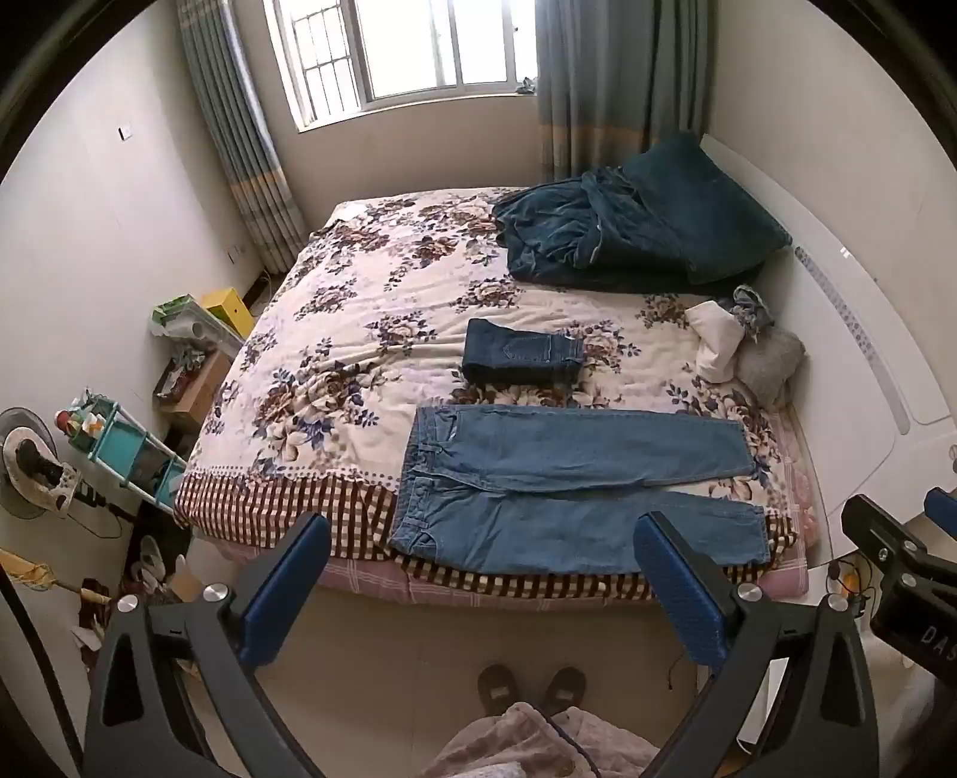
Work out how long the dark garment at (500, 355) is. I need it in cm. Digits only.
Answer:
31.7
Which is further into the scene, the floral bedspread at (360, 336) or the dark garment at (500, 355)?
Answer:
floral bedspread
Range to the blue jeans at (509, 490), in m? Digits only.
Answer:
0.806
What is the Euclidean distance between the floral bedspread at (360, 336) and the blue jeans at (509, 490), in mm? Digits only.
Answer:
724
